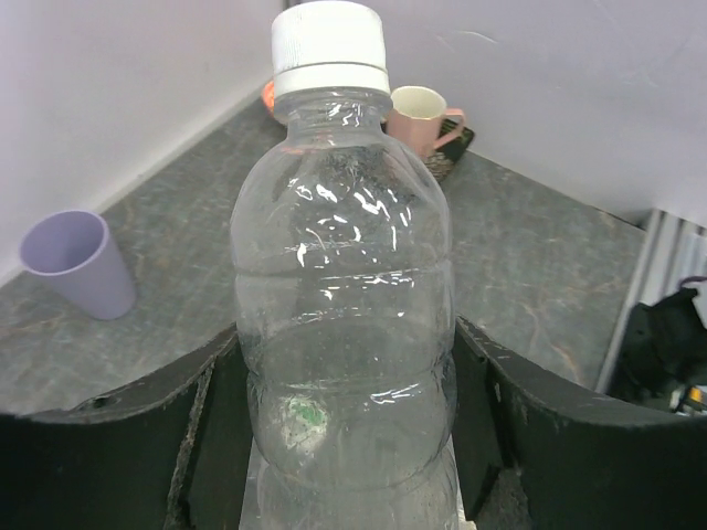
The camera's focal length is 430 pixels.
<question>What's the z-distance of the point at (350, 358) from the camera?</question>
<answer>The depth is 3.9 in.</answer>
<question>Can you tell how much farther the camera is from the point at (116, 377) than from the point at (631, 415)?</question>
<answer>Estimated 17.2 in.</answer>
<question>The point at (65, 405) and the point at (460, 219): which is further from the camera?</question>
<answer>The point at (460, 219) is the more distant one.</answer>
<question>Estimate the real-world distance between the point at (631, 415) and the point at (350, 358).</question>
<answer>2.2 in</answer>
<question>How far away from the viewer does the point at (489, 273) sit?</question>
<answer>Close to 24.3 in.</answer>
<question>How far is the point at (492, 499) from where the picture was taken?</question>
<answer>3.8 in or so.</answer>
